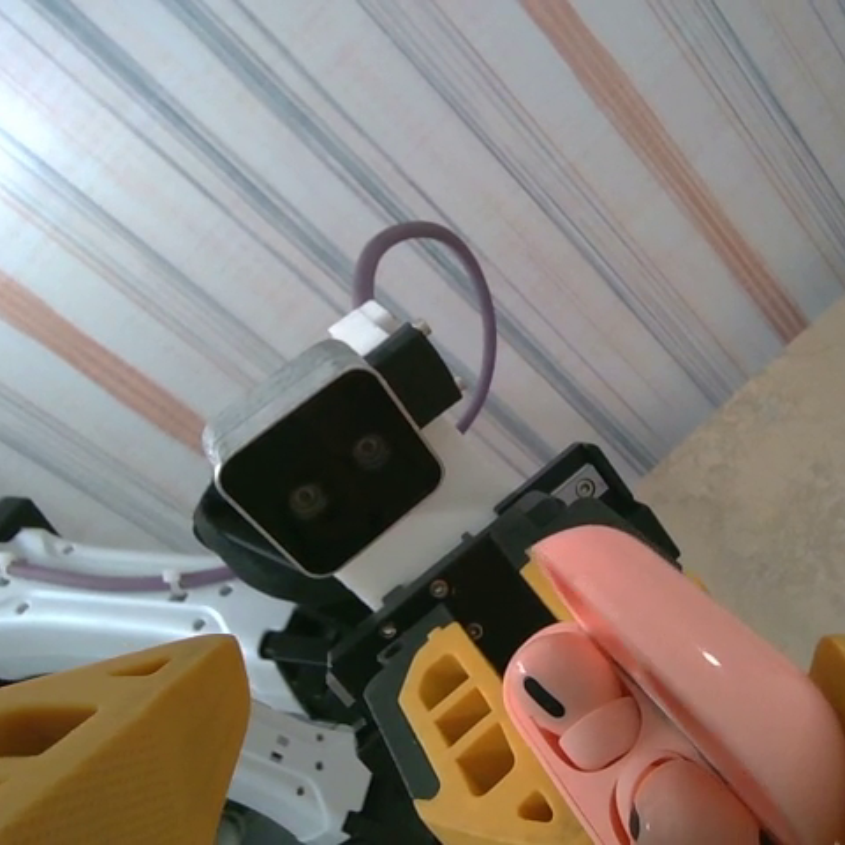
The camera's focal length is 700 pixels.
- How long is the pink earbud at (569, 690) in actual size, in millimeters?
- Approximately 21 millimeters.
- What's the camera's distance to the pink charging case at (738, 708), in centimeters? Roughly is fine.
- The depth is 8 centimeters.
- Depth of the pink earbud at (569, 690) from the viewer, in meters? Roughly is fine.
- It's 0.10 meters away.
